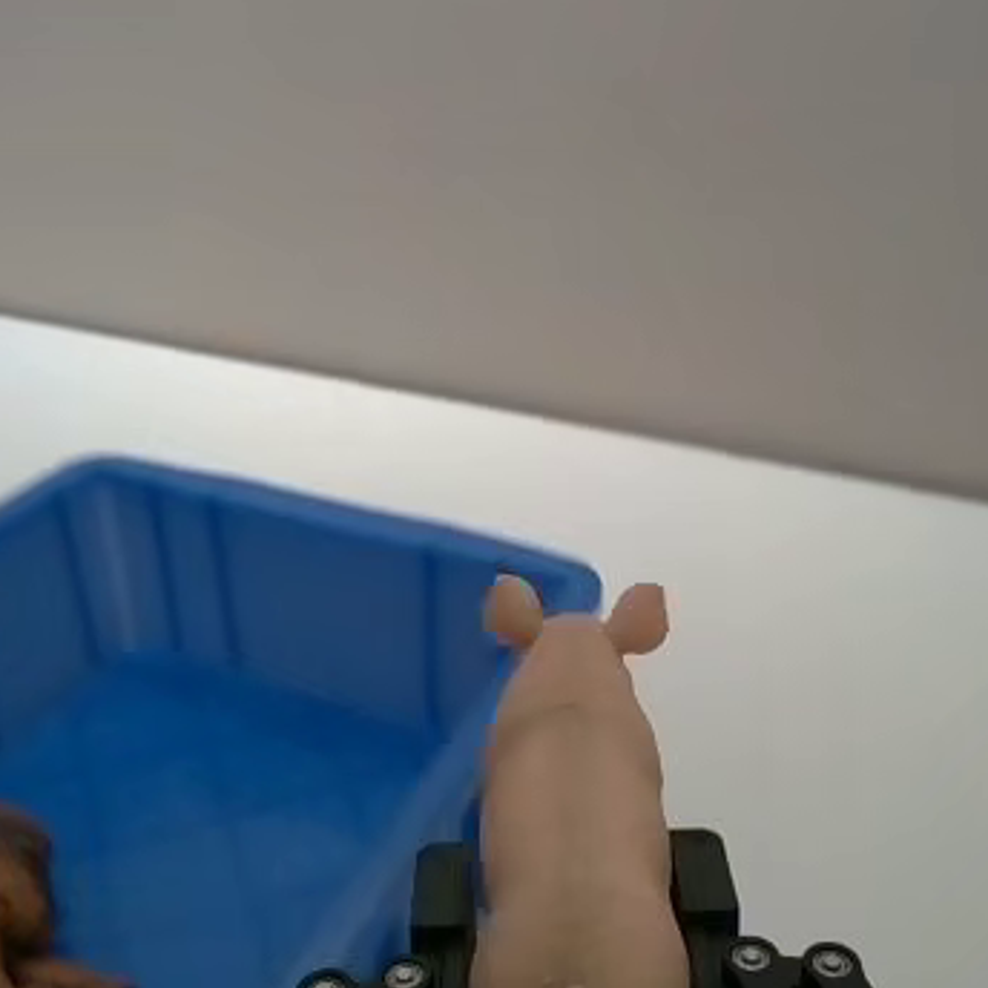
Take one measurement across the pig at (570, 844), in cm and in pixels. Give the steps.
True size ≈ 2.5 cm
Edge pixels: (481, 844), (667, 844)
Apparent size = 667 - 481 = 186 px
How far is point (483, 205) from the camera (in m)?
0.53
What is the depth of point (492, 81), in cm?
50.2
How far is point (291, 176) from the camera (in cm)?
56.1
